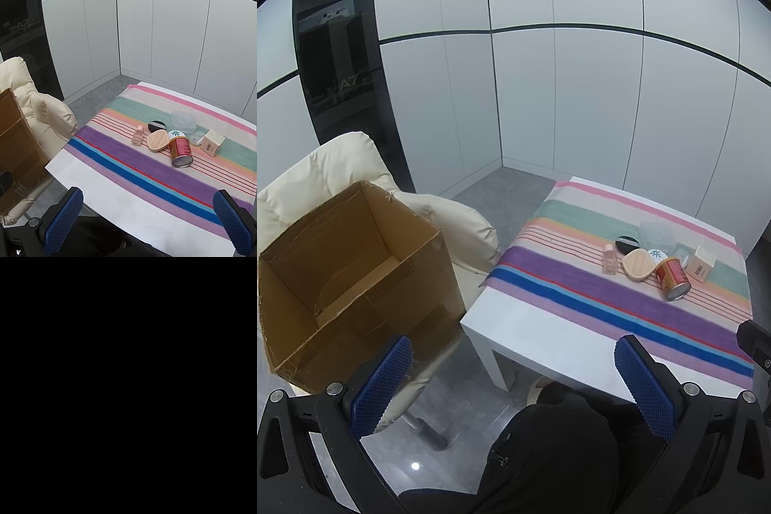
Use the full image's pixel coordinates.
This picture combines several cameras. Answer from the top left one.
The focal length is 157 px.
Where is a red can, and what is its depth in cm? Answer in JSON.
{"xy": [180, 151], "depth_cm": 37.2}
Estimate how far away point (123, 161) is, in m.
0.411
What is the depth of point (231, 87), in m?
1.043
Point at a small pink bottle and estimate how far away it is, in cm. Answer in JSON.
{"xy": [137, 135], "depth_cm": 46.1}
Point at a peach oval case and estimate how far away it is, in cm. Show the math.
Location: (158, 141)
Opposite edges: (147, 145), (167, 136)
Size in the image = √((167 − 147)² + (145 − 136)²) = 22 px
Real size ≈ 6.1 cm
Distance from the camera = focal length × real size ÷ size in the image = 157 × 6.1 ÷ 22 = 43.5 cm
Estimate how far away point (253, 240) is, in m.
0.052
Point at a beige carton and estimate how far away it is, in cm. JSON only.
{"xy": [213, 143], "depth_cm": 39.5}
